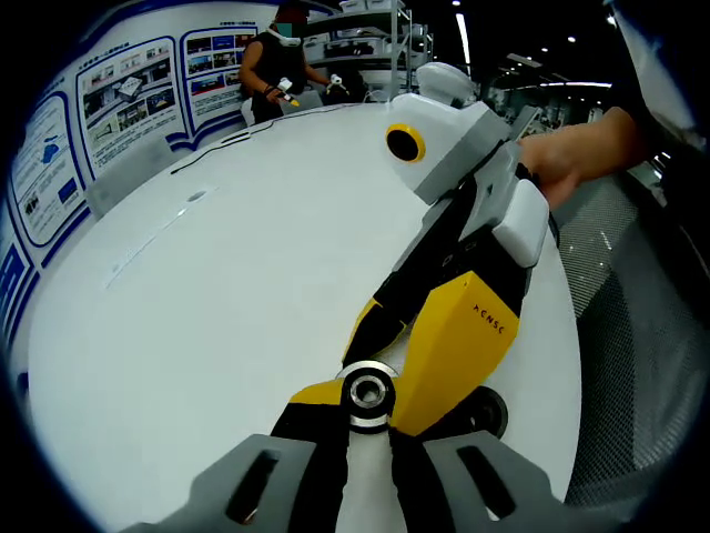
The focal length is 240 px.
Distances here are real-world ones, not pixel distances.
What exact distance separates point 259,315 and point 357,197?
0.20 metres

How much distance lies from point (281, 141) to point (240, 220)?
17.44 inches

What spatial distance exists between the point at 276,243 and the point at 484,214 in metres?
0.21

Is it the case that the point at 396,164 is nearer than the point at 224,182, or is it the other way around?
the point at 396,164

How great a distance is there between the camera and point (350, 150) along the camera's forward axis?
1.539 ft

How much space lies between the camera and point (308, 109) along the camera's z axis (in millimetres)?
1284

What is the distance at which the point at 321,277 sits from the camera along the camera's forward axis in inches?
8.08

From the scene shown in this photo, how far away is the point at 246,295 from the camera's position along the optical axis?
191 mm

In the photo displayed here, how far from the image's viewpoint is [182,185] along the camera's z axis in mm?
423

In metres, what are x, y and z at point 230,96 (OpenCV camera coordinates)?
(-1.307, -1.751, 1.556)

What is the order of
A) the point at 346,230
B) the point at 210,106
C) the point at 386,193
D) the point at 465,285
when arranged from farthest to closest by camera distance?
the point at 210,106 → the point at 386,193 → the point at 346,230 → the point at 465,285

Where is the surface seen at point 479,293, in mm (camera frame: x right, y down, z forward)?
(34, 6, 62)

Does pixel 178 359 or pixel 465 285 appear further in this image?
pixel 178 359

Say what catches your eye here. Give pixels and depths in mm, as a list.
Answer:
- small silver metal wheel (369, 394): 124 mm

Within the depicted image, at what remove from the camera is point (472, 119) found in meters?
0.10

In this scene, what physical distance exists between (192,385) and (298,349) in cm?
9.4

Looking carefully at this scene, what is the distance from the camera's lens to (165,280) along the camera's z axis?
20.5 cm

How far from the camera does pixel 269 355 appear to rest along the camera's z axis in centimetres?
15.2
